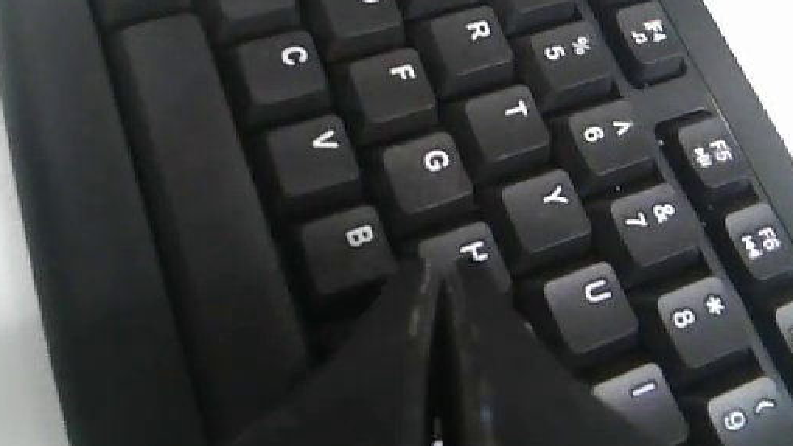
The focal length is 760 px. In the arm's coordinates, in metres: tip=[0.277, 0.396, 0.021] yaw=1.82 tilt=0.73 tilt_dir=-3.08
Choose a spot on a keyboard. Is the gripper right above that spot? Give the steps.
Keyboard: at (386, 31)
Going straight down, the gripper lands at: (424, 361)
Gap right in the picture: about -0.008 m
Gap up in the picture: about 0.064 m
Picture right, in the arm's axes = (cos(yaw), sin(yaw)) = (cos(1.82), sin(1.82)) = (-0.247, 0.969)
Picture up, in the arm's axes = (-sin(yaw), cos(yaw)) = (-0.969, -0.247)
Move = gap right * picture right + gap up * picture up = -0.008 * (-0.247, 0.969) + 0.064 * (-0.969, -0.247) = (-0.060, -0.024) m
Target = tip + move = (0.277, 0.396) + (-0.060, -0.024) = (0.217, 0.372) m
Distance to move = sqrt((-0.060)^2 + (-0.024)^2) = 0.065 m
Lined up (within 0.02 m)? 0.065 >= 0.02, so no
